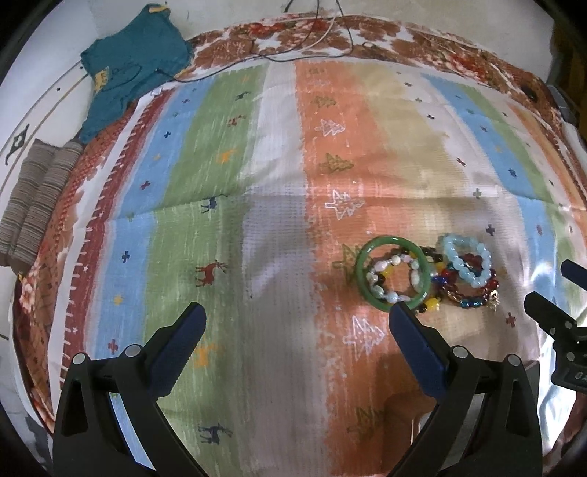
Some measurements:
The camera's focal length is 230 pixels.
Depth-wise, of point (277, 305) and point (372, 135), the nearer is point (277, 305).
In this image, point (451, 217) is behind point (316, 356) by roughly 49 millimeters.
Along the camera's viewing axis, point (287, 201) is 232 millimeters out.
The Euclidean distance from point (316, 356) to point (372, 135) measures 279 millimeters.
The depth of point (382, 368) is 162 millimeters.
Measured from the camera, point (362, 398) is 150 millimeters away.
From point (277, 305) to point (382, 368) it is 108 millimeters.
